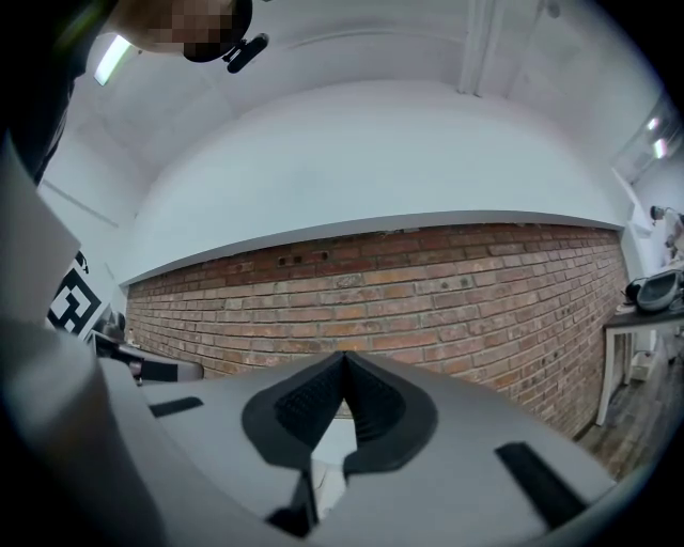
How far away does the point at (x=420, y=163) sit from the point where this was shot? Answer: Roughly 55.1cm
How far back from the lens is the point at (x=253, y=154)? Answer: Roughly 74.3cm
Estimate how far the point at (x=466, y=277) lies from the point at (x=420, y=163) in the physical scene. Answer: Roughly 49.1cm
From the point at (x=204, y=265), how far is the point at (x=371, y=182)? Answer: Roughly 99.3cm
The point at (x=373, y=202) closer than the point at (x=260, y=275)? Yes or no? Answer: Yes
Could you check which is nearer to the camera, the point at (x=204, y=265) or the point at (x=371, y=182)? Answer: The point at (x=371, y=182)
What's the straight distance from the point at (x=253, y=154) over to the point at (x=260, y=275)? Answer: Roughly 72.1cm
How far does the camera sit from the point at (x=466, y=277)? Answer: Roughly 54.3cm
